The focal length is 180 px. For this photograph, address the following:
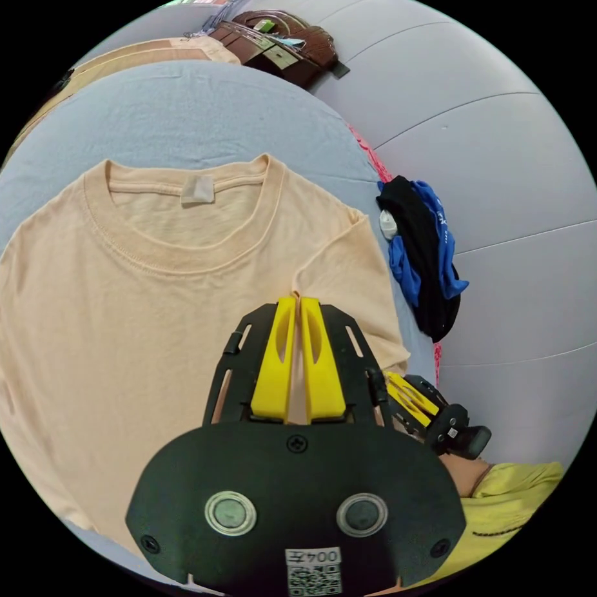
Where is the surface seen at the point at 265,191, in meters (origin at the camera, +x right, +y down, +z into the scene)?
(-0.044, -0.142, 0.214)

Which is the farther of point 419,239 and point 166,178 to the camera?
point 419,239

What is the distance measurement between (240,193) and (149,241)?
0.116 m

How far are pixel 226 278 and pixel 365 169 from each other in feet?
1.848

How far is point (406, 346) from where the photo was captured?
42.2 cm

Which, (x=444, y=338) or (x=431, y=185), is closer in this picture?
(x=431, y=185)

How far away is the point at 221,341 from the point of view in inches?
6.41

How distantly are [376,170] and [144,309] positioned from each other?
29.67 inches

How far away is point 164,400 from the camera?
0.120 metres

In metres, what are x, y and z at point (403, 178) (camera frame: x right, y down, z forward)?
(0.341, -0.388, 0.454)

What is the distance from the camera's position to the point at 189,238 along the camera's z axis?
158mm

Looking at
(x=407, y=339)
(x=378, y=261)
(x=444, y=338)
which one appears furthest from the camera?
(x=444, y=338)

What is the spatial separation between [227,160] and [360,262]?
0.267 meters

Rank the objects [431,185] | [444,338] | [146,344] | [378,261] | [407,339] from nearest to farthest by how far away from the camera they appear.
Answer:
[146,344], [378,261], [407,339], [431,185], [444,338]

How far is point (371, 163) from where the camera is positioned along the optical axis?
0.517 metres

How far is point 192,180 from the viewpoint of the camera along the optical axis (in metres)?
0.157

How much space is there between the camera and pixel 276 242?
21.8 cm

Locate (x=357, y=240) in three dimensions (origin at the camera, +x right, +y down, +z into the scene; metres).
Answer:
(0.110, -0.109, 0.319)

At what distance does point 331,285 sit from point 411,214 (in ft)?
1.122

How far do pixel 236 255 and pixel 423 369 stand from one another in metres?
0.649

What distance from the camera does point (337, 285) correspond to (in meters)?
0.268

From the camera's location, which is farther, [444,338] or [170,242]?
[444,338]

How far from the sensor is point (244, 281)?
0.185m
